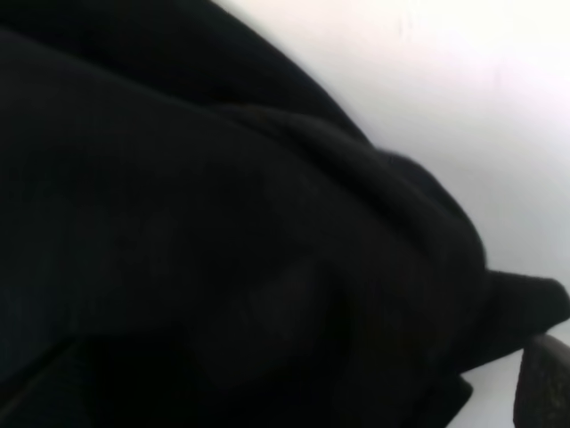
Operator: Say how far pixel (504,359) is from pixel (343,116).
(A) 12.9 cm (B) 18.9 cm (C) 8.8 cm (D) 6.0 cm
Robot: C
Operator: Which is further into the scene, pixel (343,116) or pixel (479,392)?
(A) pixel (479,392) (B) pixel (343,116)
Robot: A
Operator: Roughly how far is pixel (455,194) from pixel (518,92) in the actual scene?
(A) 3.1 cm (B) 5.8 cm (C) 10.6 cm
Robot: A
